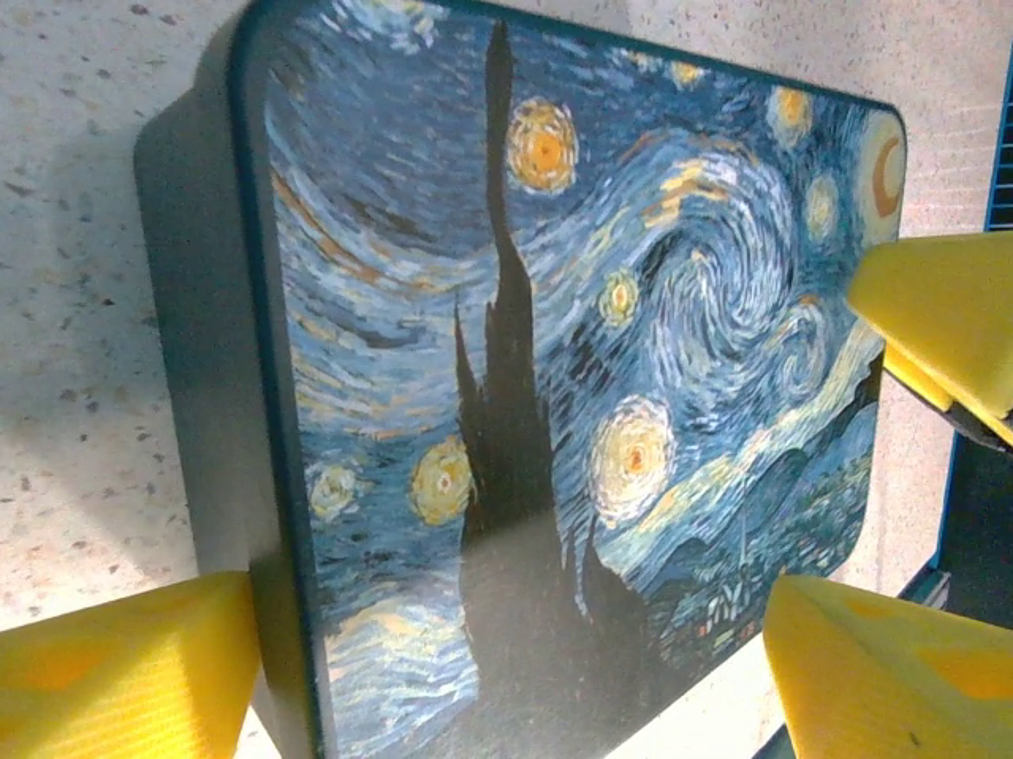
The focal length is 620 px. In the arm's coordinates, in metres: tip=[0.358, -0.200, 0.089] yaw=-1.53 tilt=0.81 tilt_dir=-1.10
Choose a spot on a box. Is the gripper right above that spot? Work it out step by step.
Box: pixel (523, 348)
Spot straight below the gripper: (511, 602)
Gap right in the picture ≈ 0.001 m
Gap up in the picture ≈ 0.039 m
Picture right, in the arm's axes = (cos(yaw), sin(yaw)) = (cos(-1.53), sin(-1.53)) = (0.041, -0.999)
Picture up, in the arm's axes = (-sin(yaw), cos(yaw)) = (0.999, 0.041)
Move = gap right × picture right + gap up × picture up = 0.001 × (0.041, -0.999) + 0.039 × (0.999, 0.041) = (0.039, 0.001) m
Target = tip + move = (0.358, -0.200) + (0.039, 0.001) = (0.397, -0.199) m
Length of the move = √(0.039² + 0.001²) = 0.039 m
Lined up (within 0.02 m)? 0.039 ≥ 0.02, so no
